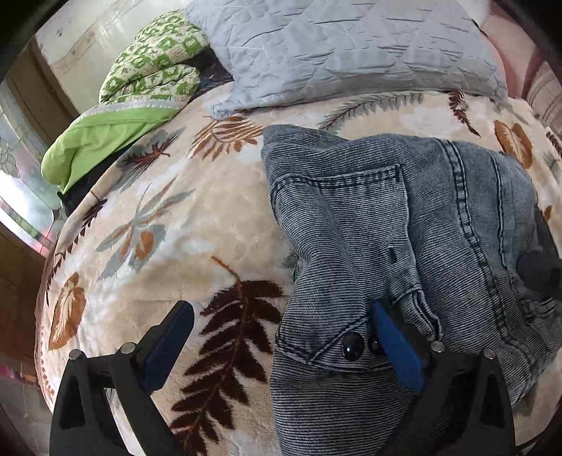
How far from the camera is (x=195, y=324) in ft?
0.464

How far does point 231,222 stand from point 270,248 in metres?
0.047

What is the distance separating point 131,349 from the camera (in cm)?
6.3

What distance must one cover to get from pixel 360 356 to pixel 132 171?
432 mm

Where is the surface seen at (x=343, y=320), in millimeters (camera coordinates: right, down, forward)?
(28, 36, 90)

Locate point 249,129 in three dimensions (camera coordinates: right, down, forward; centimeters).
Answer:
(-4.3, -15.7, 27.1)

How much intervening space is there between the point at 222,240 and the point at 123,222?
0.594 feet

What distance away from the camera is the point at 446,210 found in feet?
0.315

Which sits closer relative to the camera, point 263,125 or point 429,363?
point 429,363

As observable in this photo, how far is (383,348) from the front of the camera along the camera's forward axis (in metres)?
0.087

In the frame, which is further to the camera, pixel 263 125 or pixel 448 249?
pixel 263 125

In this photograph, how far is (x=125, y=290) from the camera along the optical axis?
0.154 meters

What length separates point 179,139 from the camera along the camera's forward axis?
31.8 cm

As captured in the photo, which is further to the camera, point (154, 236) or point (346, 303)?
point (154, 236)

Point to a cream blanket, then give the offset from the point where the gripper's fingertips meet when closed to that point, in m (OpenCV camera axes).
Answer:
(197,224), offset (-0.079, -0.051, 0.064)

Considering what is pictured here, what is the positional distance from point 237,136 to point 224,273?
0.200 m

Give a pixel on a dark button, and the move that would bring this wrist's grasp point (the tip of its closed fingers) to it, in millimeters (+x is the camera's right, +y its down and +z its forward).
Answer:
(352, 345), offset (33, 12, -45)

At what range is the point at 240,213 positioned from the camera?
0.191 meters

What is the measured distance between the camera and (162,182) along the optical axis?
0.257 meters
